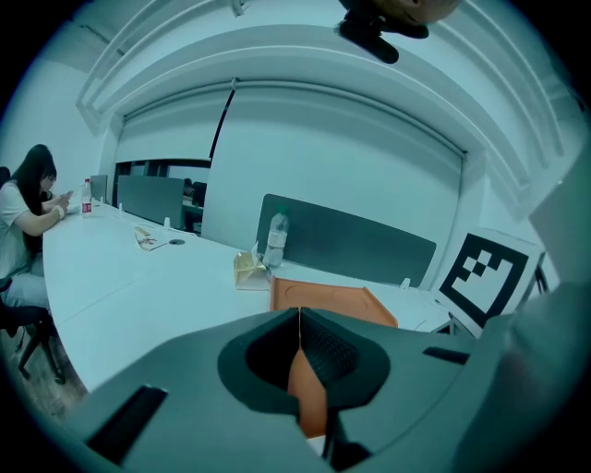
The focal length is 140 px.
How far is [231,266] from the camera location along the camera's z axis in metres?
0.45

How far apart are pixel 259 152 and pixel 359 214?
705 mm

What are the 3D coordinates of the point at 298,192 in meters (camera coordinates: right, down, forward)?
(0.012, -0.260, 0.780)

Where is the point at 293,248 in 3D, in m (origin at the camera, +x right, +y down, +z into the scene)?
(-0.014, 0.042, 0.567)

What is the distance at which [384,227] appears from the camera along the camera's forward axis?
51.3 cm

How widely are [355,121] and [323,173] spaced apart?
40.4 cm

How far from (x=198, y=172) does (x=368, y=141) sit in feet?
4.13

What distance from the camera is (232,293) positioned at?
330mm

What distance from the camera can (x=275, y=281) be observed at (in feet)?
0.97

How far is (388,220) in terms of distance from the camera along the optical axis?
2.488 ft

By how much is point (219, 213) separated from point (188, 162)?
619mm

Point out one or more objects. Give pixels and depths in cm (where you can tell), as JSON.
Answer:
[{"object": "orange box", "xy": [332, 300], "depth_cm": 28.7}, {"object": "person", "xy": [28, 213]}, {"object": "yellowish packet", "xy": [247, 271], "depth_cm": 35.0}]

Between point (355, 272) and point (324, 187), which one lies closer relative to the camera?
point (355, 272)

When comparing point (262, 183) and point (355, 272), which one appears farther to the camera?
point (262, 183)

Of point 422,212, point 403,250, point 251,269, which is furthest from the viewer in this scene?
point 422,212

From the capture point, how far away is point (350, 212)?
772 millimetres

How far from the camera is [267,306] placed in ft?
1.05

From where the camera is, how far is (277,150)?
74.1cm
